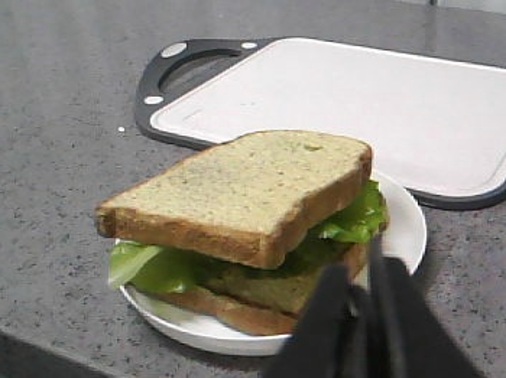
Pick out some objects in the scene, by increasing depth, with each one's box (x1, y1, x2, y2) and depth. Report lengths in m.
- sandwich: [95, 130, 389, 335], 0.336 m
- white plate: [120, 172, 426, 356], 0.433 m

